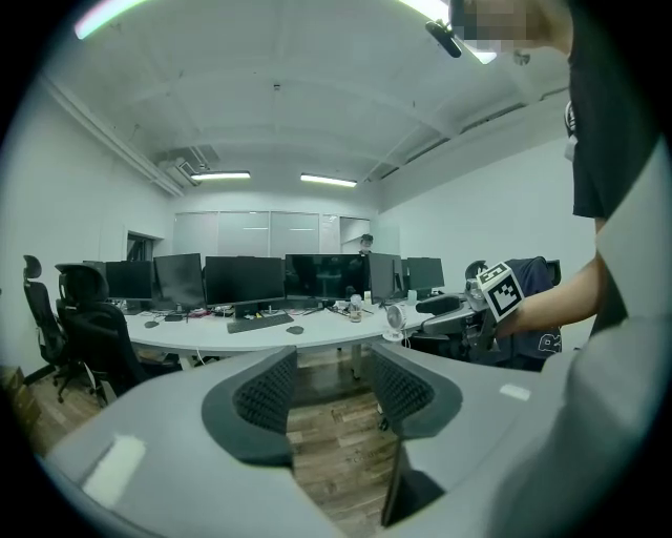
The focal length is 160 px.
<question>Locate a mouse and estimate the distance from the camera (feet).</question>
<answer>(297, 331), 2.7 ft</answer>
